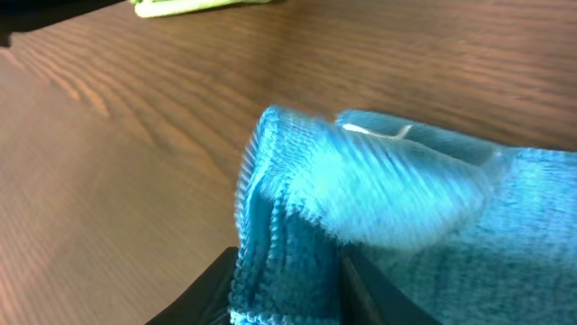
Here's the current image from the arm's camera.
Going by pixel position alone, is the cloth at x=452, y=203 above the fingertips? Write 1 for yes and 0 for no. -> 1.
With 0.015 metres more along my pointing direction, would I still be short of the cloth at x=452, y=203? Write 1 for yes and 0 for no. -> 1
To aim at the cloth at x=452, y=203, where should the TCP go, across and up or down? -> I'd say 0.067 metres to the right and 0.007 metres up.
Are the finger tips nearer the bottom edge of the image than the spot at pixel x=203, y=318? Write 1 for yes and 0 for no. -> 0.
